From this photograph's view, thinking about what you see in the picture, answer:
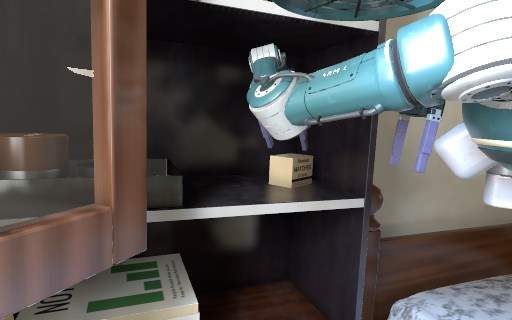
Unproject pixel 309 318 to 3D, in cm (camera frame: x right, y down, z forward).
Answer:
(14.4, 42.6, 87.3)

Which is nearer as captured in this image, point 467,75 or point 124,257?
point 467,75

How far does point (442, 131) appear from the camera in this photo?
1254 millimetres

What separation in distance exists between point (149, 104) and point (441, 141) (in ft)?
2.248

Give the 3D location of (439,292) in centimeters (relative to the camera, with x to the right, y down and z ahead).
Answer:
(64.5, 46.5, 114.1)

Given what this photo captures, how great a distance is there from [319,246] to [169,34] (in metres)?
0.676

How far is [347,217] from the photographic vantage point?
0.786 metres

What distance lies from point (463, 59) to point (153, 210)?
1.620 feet

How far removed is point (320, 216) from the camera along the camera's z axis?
0.899 metres

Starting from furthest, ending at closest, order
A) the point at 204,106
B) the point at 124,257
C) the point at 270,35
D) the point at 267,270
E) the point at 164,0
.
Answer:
1. the point at 267,270
2. the point at 204,106
3. the point at 270,35
4. the point at 164,0
5. the point at 124,257

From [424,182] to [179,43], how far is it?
102.0cm

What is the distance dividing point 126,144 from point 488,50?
379 mm

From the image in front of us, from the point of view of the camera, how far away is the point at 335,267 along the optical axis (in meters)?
0.834

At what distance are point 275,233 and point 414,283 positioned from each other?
585 mm

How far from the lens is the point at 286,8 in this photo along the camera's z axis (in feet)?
1.468

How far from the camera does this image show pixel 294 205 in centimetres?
66.6

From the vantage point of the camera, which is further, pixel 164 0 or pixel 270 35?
pixel 270 35

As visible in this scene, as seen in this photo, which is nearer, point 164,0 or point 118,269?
point 164,0

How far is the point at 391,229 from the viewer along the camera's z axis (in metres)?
1.226

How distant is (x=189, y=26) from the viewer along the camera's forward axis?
27.57 inches

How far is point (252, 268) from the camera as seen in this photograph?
102.8cm

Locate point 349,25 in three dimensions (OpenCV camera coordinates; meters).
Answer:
(0.189, -0.272, 0.657)

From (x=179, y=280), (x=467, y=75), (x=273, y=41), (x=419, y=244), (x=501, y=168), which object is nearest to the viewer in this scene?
(x=467, y=75)
